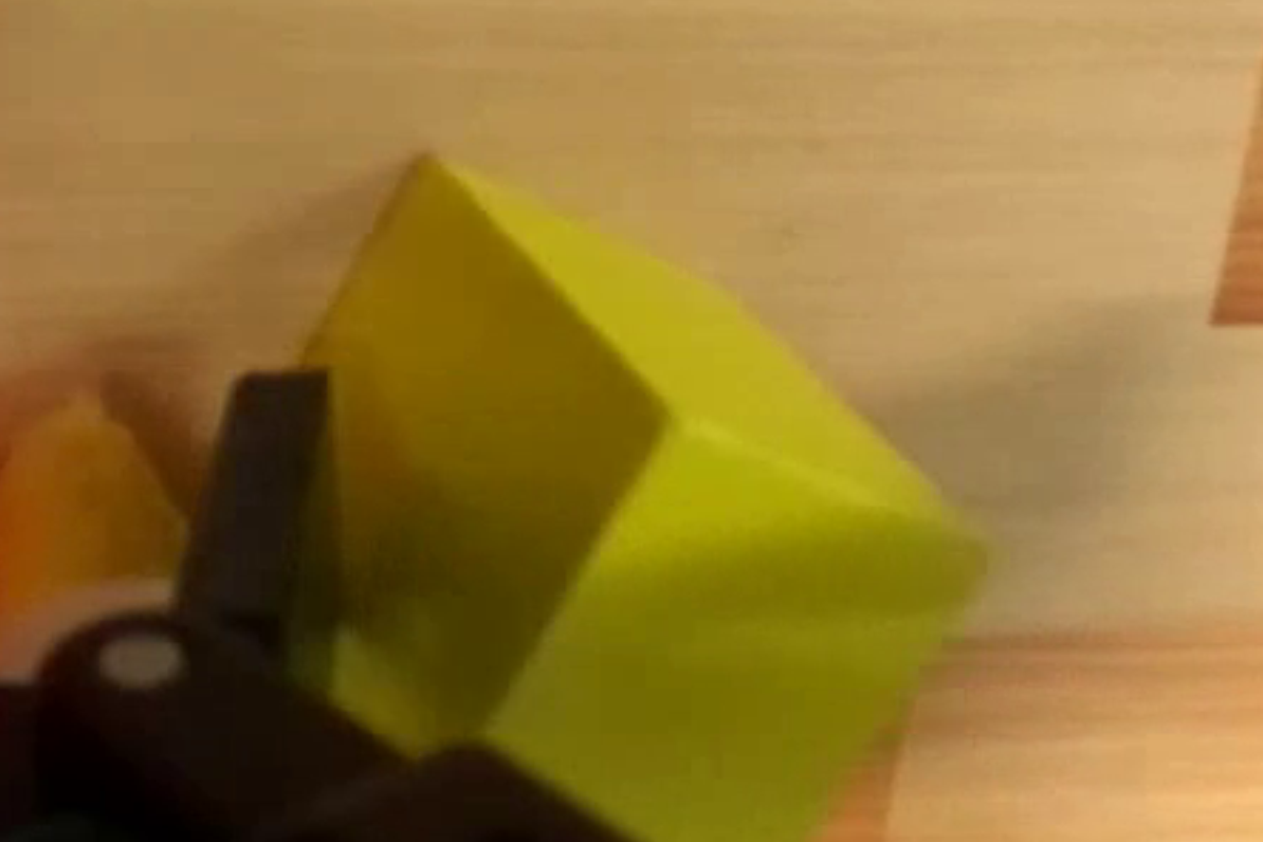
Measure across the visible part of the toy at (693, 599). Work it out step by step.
Actual size ≈ 5.3 cm
Opposite edges: (326, 380), (898, 721)
Size in pixels = √((898 − 326)² + (721 − 380)²) = 666 px
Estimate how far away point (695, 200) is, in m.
0.182
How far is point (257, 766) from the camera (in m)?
0.101
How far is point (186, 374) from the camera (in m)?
0.179
